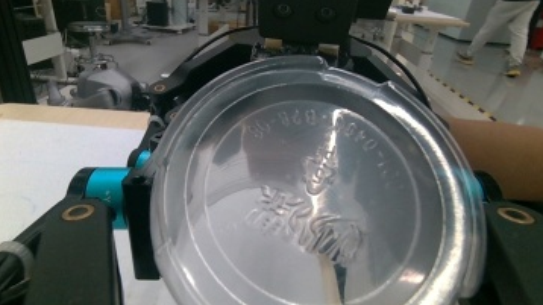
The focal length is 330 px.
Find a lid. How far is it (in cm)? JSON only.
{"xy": [317, 220], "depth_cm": 7.3}
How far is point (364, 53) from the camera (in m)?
0.16
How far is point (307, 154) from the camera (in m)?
0.08
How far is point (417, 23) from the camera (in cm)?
255.9
